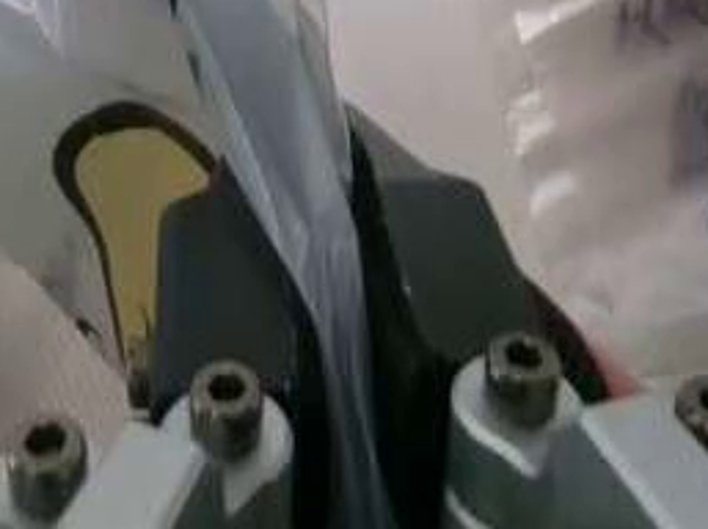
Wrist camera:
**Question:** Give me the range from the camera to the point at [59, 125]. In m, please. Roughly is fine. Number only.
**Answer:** 0.16

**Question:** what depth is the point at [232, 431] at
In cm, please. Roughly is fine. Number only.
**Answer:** 9

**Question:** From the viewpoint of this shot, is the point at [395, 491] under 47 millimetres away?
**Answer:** no

